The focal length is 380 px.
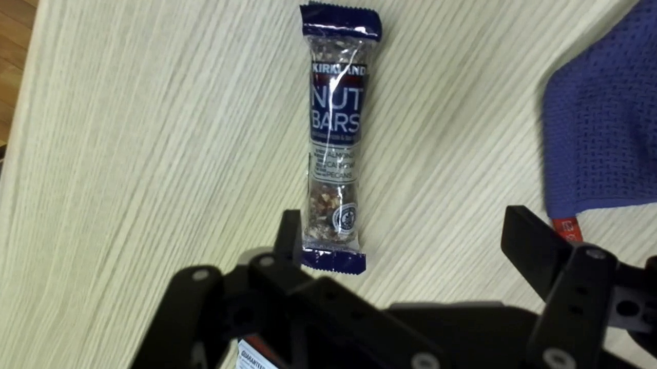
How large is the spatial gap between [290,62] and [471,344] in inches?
7.67

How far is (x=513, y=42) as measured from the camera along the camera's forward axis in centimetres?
21.2

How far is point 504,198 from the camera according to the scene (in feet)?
0.78

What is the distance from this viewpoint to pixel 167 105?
254mm

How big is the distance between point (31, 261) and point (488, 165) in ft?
1.18

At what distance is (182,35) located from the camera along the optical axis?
23.8 centimetres

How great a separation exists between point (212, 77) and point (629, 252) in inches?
11.27

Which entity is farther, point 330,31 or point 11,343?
point 11,343

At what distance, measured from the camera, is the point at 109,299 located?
1.012 ft

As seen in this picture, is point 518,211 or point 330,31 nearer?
point 518,211

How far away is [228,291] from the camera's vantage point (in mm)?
111

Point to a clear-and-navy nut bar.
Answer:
(336,128)

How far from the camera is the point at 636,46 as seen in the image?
0.645 ft

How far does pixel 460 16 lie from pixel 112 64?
223mm

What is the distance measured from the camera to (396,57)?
0.22 metres

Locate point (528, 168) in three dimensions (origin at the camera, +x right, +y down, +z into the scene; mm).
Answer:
(121, -10, 230)

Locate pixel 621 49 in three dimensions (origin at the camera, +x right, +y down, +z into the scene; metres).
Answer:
(0.153, -0.071, 0.198)

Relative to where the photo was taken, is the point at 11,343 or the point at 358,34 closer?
the point at 358,34
